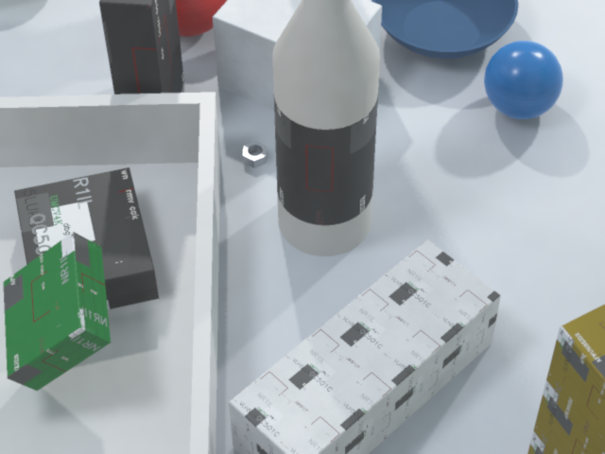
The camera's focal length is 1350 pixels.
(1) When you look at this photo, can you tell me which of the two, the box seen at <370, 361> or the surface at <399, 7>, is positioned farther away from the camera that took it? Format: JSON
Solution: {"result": "surface at <399, 7>"}
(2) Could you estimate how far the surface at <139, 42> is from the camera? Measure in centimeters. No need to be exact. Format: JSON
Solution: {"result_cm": 105}
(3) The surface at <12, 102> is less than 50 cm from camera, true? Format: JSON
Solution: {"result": false}
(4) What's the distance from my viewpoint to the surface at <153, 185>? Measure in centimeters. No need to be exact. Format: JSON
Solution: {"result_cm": 112}
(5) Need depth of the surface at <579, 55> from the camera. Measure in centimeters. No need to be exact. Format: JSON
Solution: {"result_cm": 122}
